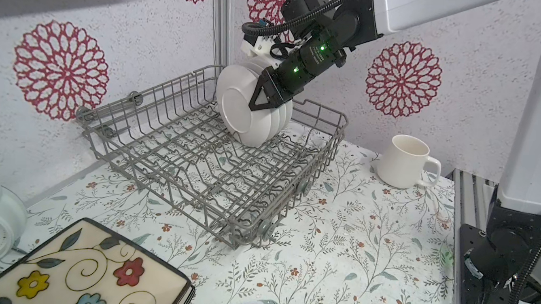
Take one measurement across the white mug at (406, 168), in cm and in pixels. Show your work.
Physical span ~ 11.5 cm
Endpoints: (393, 186), (425, 144)
Span in the image = sqrt((425 - 393)**2 + (186 - 144)**2) = 53 px
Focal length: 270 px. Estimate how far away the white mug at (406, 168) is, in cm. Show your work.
Depth = focal length * physical span / span in the image = 270 * 11.5 / 53 = 58.6 cm
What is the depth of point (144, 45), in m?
0.646
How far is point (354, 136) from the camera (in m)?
0.818
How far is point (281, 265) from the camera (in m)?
0.456
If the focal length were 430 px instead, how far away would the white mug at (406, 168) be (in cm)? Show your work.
Depth = focal length * physical span / span in the image = 430 * 11.5 / 53 = 93.3 cm
